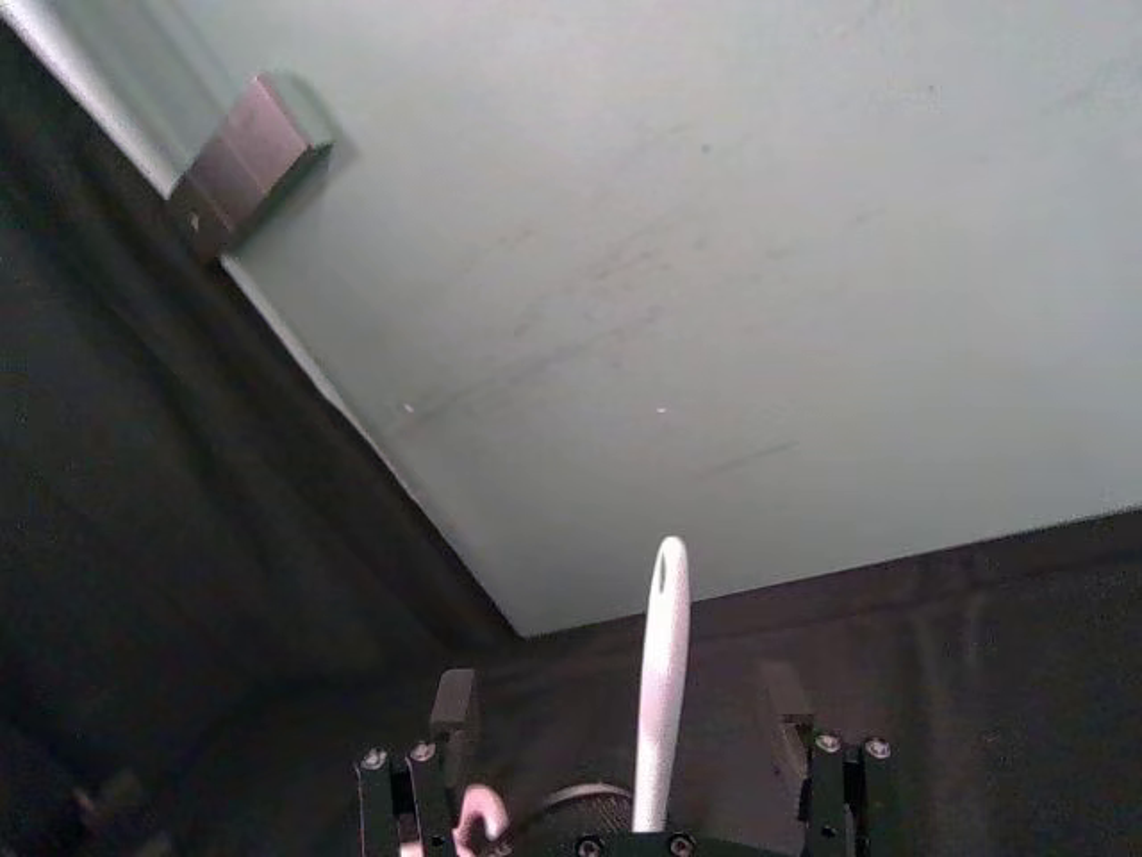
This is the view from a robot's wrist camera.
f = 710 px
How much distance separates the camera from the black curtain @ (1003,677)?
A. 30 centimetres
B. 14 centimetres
A
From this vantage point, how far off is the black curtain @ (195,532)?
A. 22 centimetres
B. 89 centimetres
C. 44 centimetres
B
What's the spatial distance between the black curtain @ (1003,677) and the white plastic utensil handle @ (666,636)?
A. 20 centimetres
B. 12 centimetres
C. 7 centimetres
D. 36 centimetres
A
